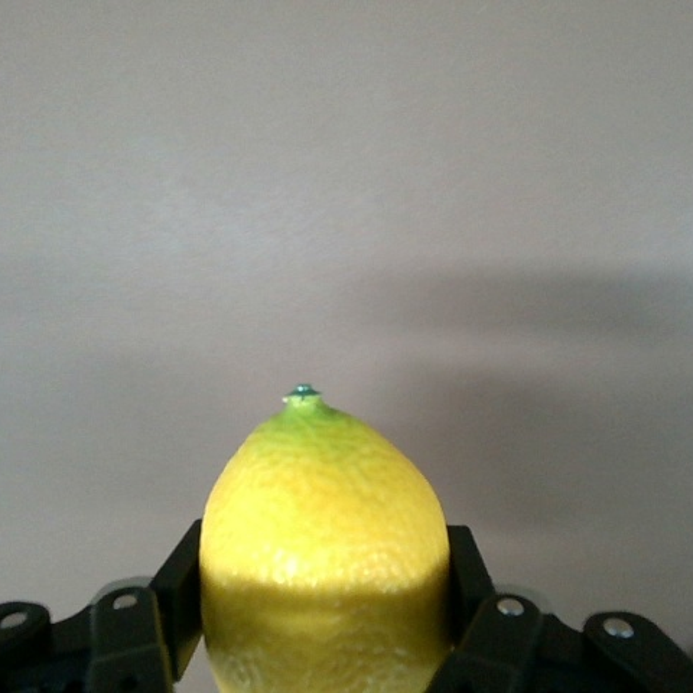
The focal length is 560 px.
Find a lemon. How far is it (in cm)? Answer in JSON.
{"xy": [325, 547], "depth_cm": 11.0}
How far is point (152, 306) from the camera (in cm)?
29.1
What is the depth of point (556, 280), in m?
0.274
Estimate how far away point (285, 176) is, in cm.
27.5
